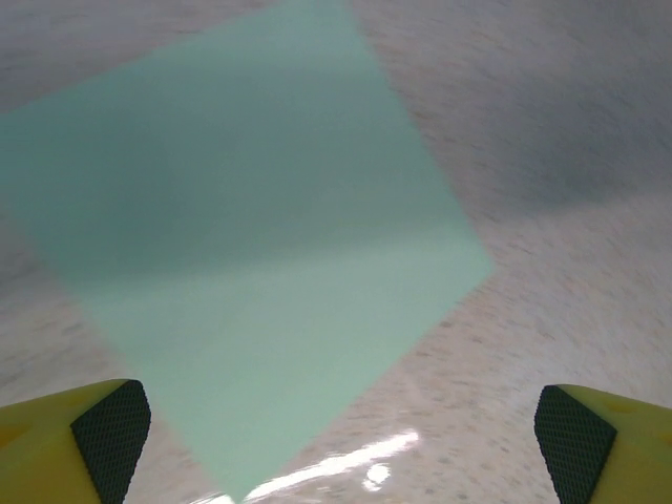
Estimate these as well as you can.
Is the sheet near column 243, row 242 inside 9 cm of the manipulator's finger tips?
Nope
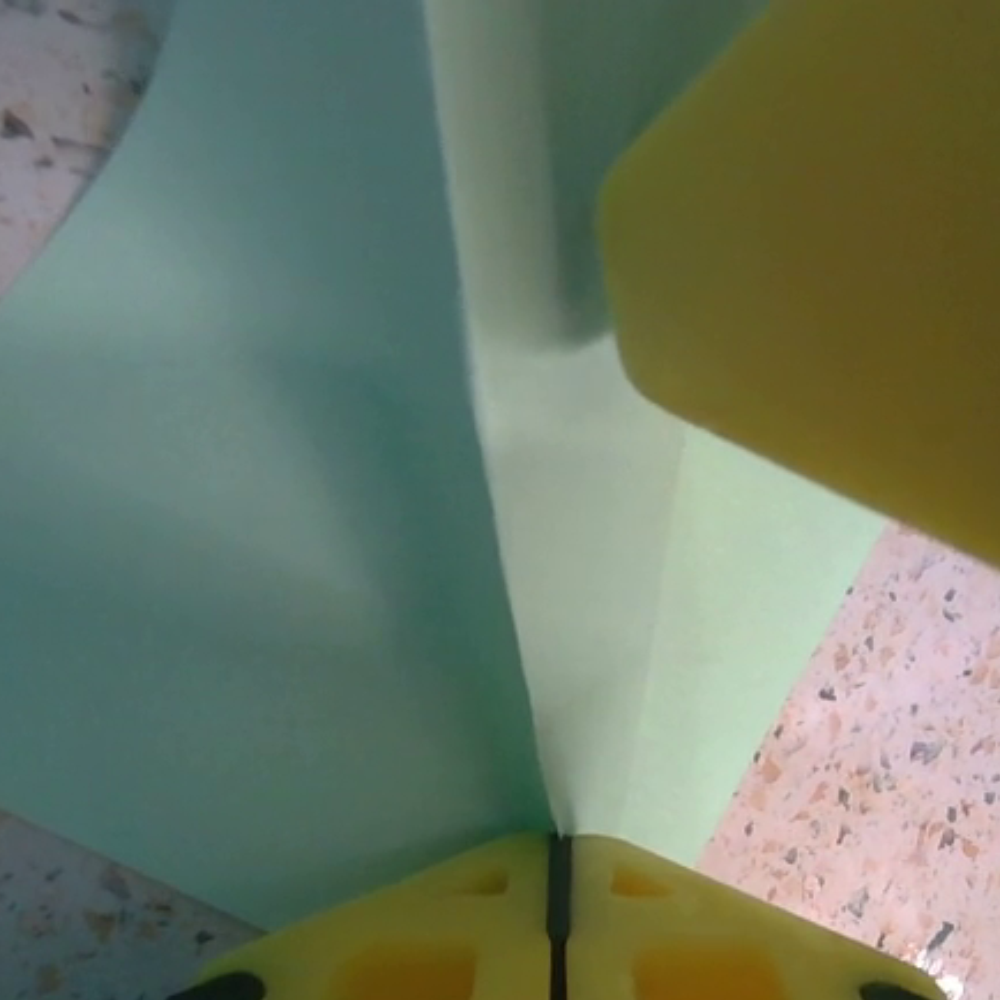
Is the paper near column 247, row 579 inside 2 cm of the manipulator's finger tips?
Nope
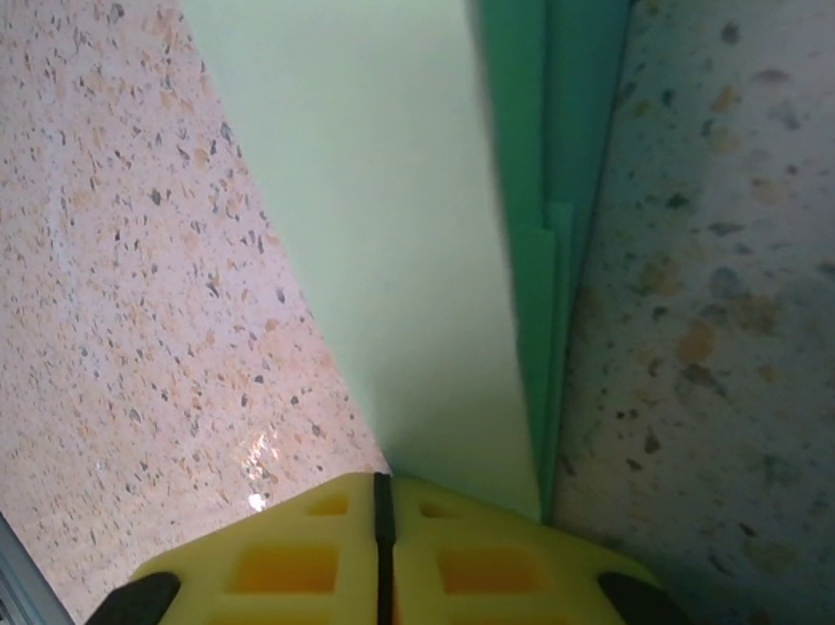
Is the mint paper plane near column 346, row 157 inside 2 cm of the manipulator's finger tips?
Nope
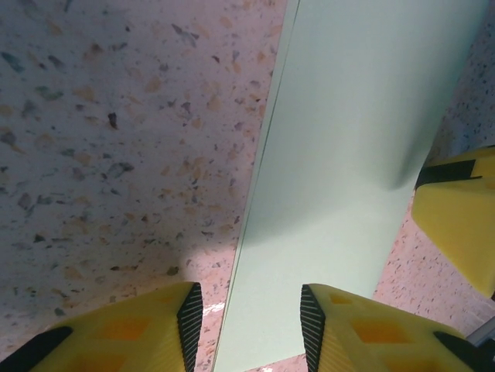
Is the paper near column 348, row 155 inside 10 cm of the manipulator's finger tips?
Yep
